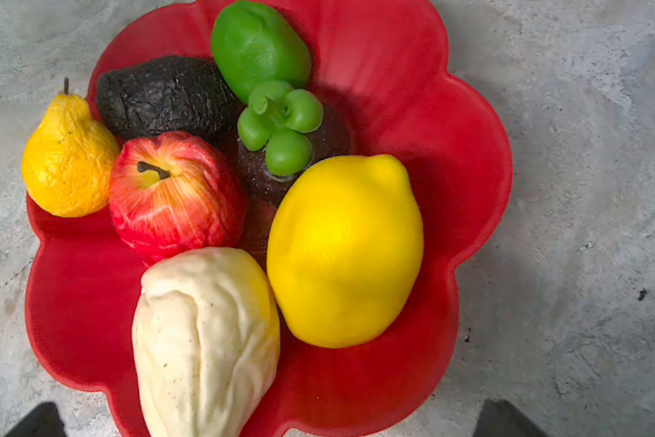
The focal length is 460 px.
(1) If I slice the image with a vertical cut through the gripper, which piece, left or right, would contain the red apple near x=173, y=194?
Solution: Left
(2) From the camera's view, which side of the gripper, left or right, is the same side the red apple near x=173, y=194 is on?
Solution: Left
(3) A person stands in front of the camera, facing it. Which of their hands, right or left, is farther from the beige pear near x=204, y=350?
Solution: Left
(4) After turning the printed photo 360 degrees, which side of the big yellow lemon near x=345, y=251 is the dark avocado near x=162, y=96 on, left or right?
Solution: Left
